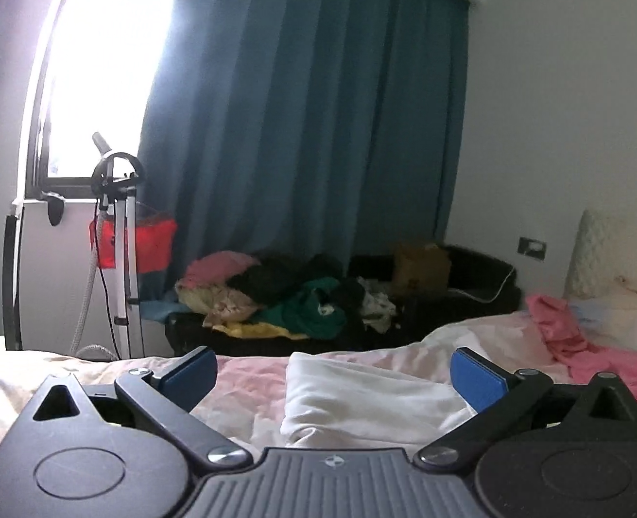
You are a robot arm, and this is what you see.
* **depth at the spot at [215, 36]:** 159.4 centimetres.
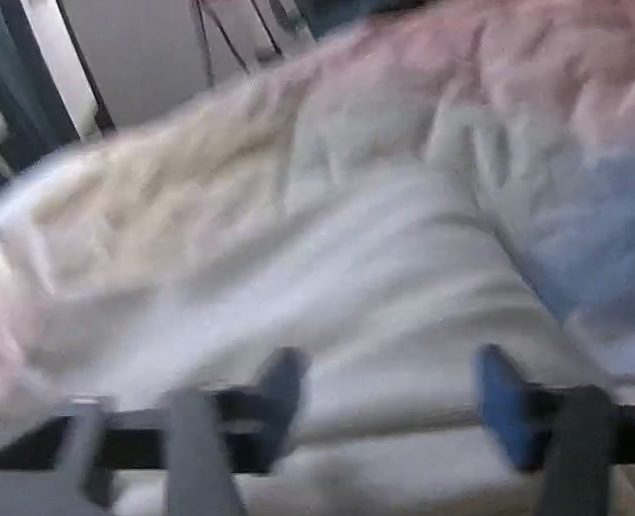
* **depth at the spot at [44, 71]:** 106.1 centimetres.
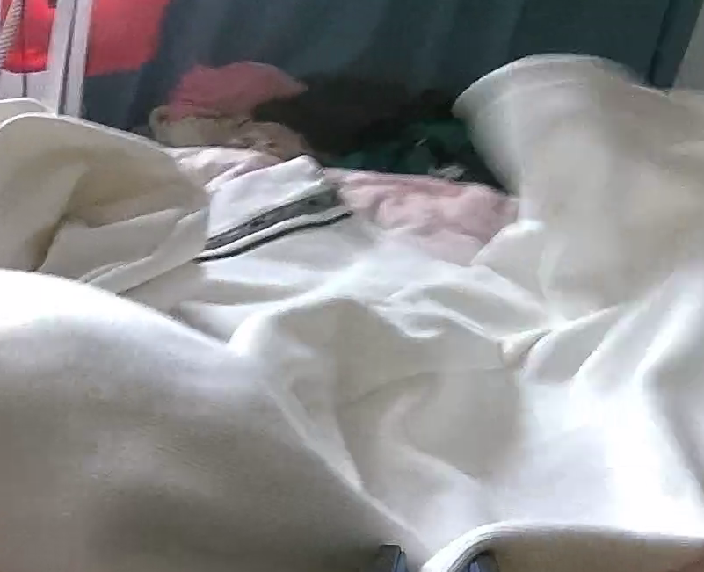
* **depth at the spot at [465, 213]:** 67.1 centimetres.
